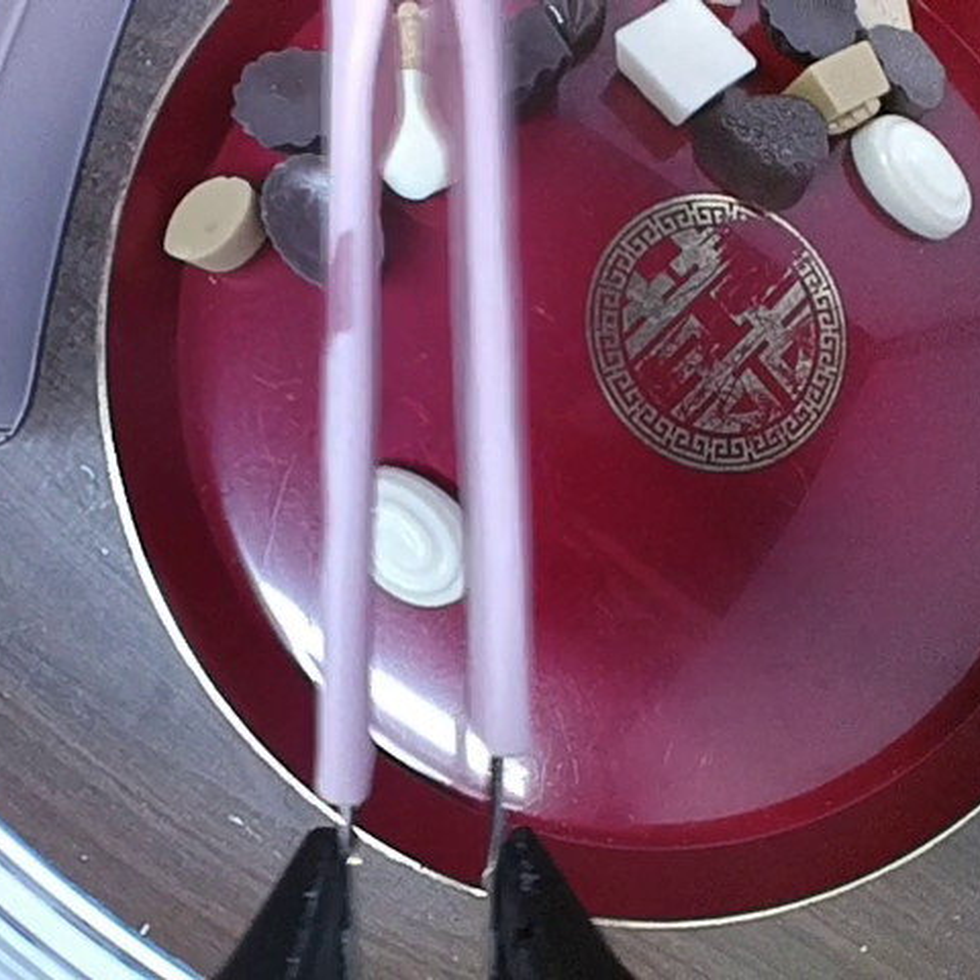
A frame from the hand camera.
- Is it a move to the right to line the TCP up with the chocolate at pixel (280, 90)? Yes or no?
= No
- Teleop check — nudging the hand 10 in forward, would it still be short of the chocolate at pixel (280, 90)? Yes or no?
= No
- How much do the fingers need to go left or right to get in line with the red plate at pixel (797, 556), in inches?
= 3.8 right
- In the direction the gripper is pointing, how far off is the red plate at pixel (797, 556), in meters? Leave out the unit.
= 0.075
